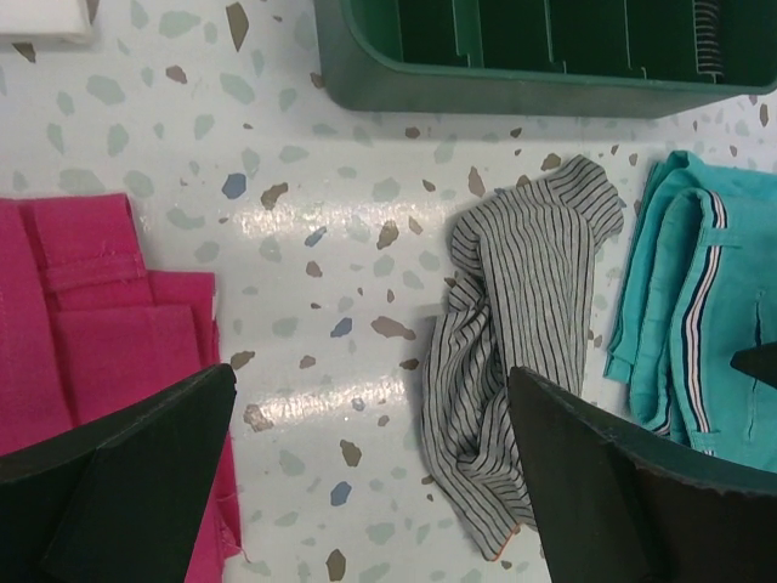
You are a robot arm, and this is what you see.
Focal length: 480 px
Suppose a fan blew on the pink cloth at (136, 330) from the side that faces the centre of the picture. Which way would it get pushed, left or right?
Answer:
left
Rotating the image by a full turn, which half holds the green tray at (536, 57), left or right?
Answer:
right
